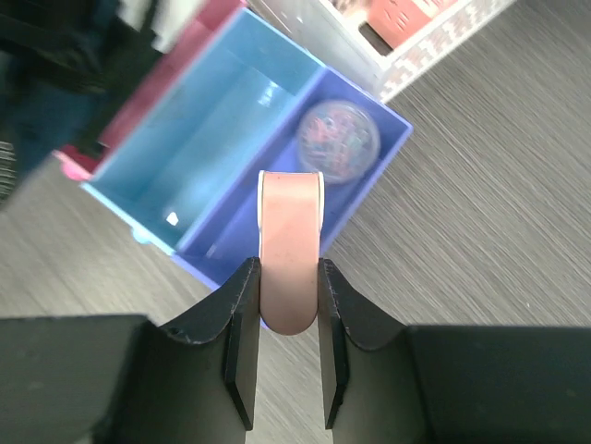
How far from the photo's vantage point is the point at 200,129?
31.6 cm

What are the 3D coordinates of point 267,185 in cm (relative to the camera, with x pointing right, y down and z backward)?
(-1.1, -1.3, -13.3)

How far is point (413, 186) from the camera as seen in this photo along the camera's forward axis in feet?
1.03

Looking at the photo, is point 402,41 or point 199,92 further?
point 402,41

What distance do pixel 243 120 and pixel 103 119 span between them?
14.2 cm

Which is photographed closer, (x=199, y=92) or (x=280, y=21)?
(x=199, y=92)

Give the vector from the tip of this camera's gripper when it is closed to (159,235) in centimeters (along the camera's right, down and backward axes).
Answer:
(-9.2, -0.8, -9.9)

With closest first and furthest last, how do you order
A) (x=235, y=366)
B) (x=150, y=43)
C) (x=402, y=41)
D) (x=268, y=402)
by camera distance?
(x=235, y=366) → (x=150, y=43) → (x=268, y=402) → (x=402, y=41)

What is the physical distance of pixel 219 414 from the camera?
70 mm

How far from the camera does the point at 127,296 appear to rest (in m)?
0.29

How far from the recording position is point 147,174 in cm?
29.0

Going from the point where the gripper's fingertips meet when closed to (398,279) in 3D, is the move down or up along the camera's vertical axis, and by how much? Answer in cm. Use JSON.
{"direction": "down", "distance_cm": 3.1}

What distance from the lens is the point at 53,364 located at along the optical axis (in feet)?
0.10

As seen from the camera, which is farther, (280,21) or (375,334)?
(280,21)

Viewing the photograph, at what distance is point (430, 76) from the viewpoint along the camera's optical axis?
1.090 ft

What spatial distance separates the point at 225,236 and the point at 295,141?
0.324 ft

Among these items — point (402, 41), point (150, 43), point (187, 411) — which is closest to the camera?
point (187, 411)

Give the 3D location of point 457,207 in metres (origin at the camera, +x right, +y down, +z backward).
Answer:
(0.140, -0.012, -0.314)

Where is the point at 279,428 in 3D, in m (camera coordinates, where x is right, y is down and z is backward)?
(-0.014, 0.162, -0.281)

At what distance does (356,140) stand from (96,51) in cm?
17.8

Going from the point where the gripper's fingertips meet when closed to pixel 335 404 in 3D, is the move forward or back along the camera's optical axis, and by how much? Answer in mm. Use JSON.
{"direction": "back", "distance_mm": 68}

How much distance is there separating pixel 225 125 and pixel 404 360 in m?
0.30

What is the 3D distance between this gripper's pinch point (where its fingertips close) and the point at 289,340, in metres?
0.16

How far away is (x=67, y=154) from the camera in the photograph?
22.8 cm

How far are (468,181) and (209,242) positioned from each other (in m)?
0.23

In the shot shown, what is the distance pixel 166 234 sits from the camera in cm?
27.2

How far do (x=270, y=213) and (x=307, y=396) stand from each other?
0.687 ft
